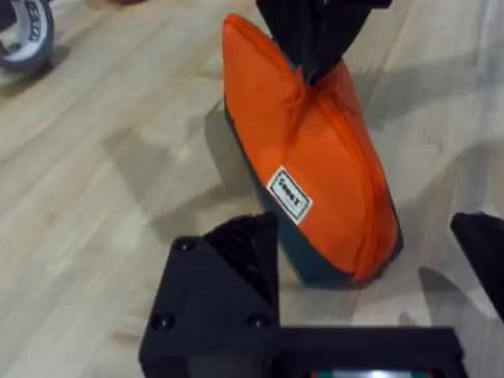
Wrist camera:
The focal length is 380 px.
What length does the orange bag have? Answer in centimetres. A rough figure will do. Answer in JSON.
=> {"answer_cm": 18}
